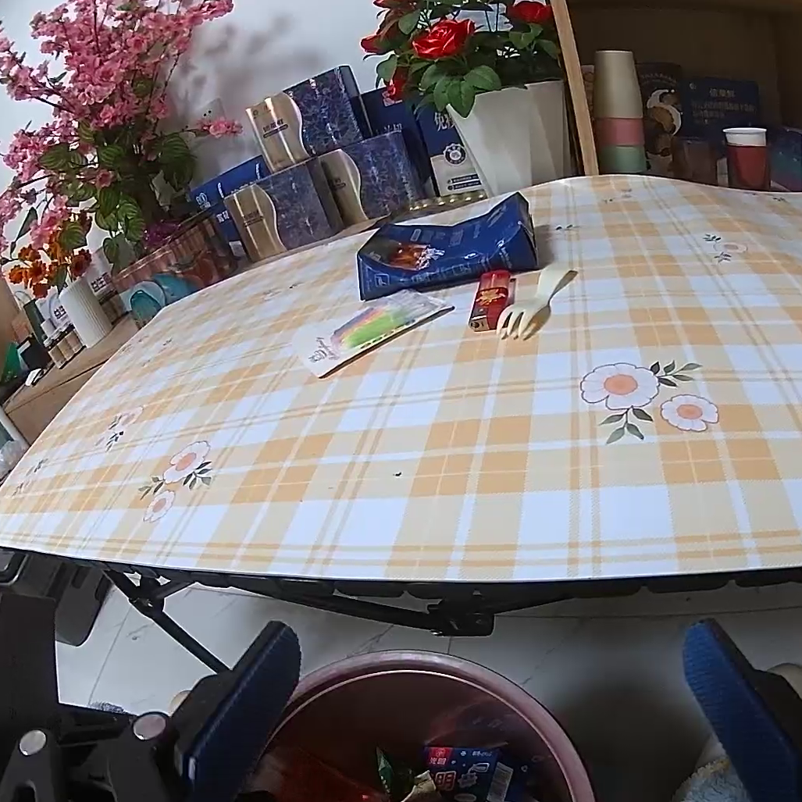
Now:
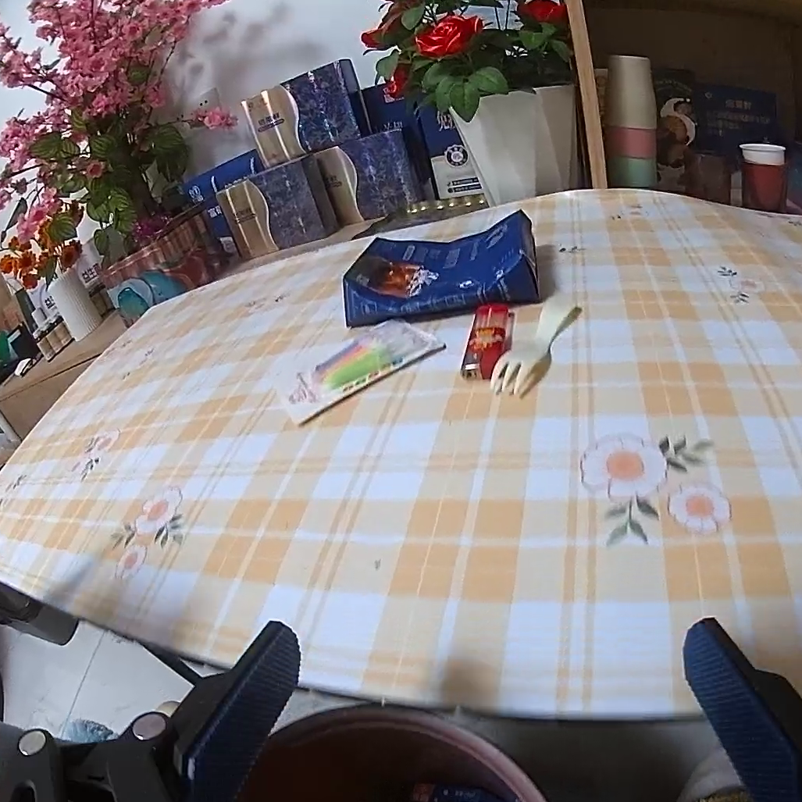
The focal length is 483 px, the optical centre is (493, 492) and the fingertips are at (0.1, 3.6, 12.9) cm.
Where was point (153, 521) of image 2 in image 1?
[181, 470]
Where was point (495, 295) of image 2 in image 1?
[497, 262]
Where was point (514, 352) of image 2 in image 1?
[516, 305]
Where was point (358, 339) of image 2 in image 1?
[373, 306]
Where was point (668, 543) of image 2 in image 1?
[663, 439]
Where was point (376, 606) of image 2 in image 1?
[399, 506]
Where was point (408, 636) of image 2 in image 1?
[429, 527]
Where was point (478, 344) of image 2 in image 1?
[484, 301]
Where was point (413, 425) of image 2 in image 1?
[427, 368]
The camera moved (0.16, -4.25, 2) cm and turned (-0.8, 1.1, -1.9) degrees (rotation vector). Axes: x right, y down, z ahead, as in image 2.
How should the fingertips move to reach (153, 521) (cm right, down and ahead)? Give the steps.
Same point in image 1: (181, 470)
Lens distortion: too large to triangulate
Depth by eye ≈ 24.1 cm
Right of the camera ≈ -20.8 cm
Down from the camera ≈ 1.8 cm
Offset = (right, down, depth) − fingertips = (-20.8, 1.8, 24.1) − (0.1, 3.6, 12.9) = (-20.9, -1.8, 11.2) cm
Between the fingers? no
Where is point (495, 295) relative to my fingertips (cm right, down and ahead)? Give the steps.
Same point in image 1: (497, 262)
Lens distortion: too large to triangulate
Depth by eye ≈ 32.0 cm
Right of the camera ≈ 0.2 cm
Down from the camera ≈ -13.9 cm
Offset = (right, down, depth) − fingertips = (0.2, -13.9, 32.0) − (0.1, 3.6, 12.9) = (0.1, -17.5, 19.1) cm
Between the fingers? no
